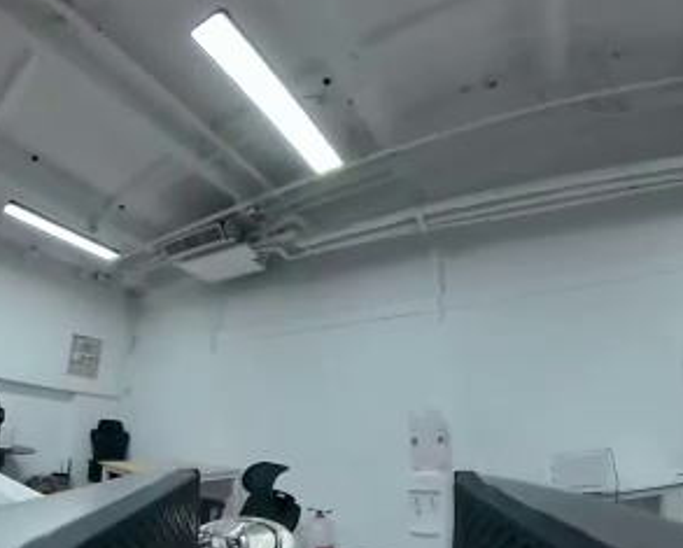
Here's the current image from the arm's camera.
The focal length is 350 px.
Distance from camera: which is greater, point (124, 311) or point (299, 187)?
point (124, 311)
From where this photo was taken, how far away is point (106, 148)? Measure in m.
2.72
Quick one: depth of point (278, 57)? Measure in m.
2.37
Distance of point (399, 395) from the lens? Measure in m.
2.72
What's the z-distance of point (518, 420) from the camera? Measure in m.
2.28
How far is point (616, 416) from where the picture was taken? Measure in m.
2.00
Point (278, 57) from point (616, 416), distance? Measure in m.
3.50
